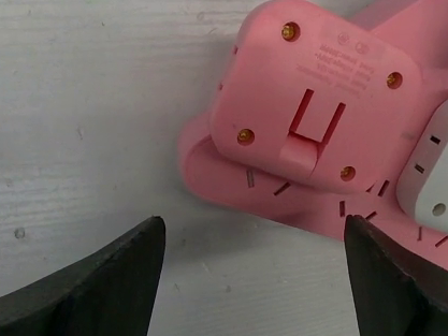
**With 12 o'clock as straight ahead, which is closer to the direction of the pink plug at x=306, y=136 for a viewer in front of the camera looking back at it: 3 o'clock or 9 o'clock?**
9 o'clock.

**Would a gripper nudging the pink plug straight to the image's vertical midline push it right or left?**
Left.

